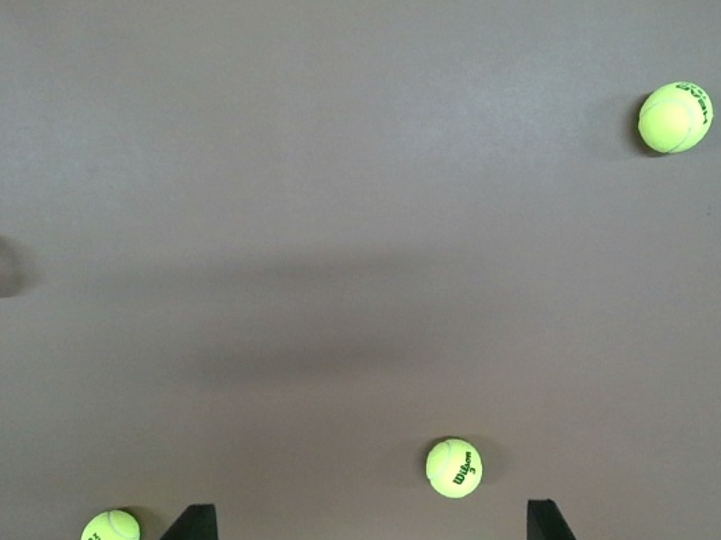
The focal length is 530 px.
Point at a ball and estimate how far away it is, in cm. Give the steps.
Position in the image: (674, 122)
Endpoints: (675, 83), (675, 152)
Apparent span = 152 - 83 = 69 px
Actual span ~ 6.4 cm
Depth = focal length * actual span / apparent span = 530 * 6.4 / 69 = 49.2 cm
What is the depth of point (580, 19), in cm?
52.9
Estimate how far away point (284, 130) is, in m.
0.571
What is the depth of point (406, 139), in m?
0.568
